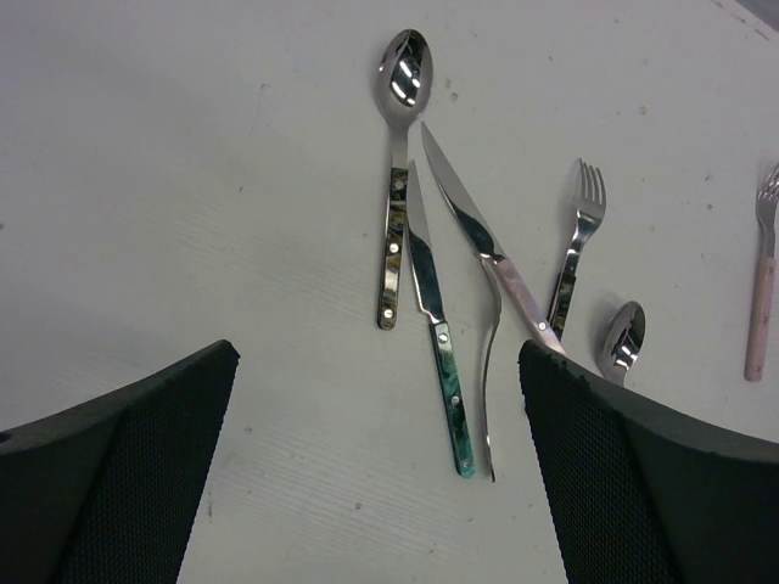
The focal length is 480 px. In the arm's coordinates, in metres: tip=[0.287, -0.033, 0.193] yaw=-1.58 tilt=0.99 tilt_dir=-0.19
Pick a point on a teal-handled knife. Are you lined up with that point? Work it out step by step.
Teal-handled knife: pixel (426, 280)
Spot straight below the gripper: (309, 363)
Gap right in the picture ~ 0.082 m
Gap up in the picture ~ 0.060 m
Picture right, in the arm's axes = (cos(yaw), sin(yaw)) = (cos(-1.58), sin(-1.58)) = (-0.009, -1.000)
Picture up, in the arm's axes = (-sin(yaw), cos(yaw)) = (1.000, -0.009)
Move = gap right * picture right + gap up * picture up = 0.082 * (-0.009, -1.000) + 0.060 * (1.000, -0.009) = (0.059, -0.083) m
Goal = tip + move = (0.287, -0.033) + (0.059, -0.083) = (0.346, -0.116) m
Distance to move = sqrt(0.059**2 + (-0.083)**2) = 0.102 m
Lined up (within 0.02 m)? 0.102 >= 0.02, so no
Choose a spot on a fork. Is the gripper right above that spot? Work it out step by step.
Fork: pixel (590, 209)
Spot straight below the gripper: (309, 363)
Gap right in the picture ~ 0.213 m
Gap up in the picture ~ 0.120 m
Picture right, in the arm's axes = (cos(yaw), sin(yaw)) = (cos(-1.58), sin(-1.58)) = (-0.009, -1.000)
Picture up, in the arm's axes = (-sin(yaw), cos(yaw)) = (1.000, -0.009)
Move = gap right * picture right + gap up * picture up = 0.213 * (-0.009, -1.000) + 0.120 * (1.000, -0.009) = (0.118, -0.214) m
Goal = tip + move = (0.287, -0.033) + (0.118, -0.214) = (0.405, -0.247) m
Distance to move = sqrt(0.118**2 + (-0.214)**2) = 0.244 m
Lined up (within 0.02 m)? 0.244 >= 0.02, so no
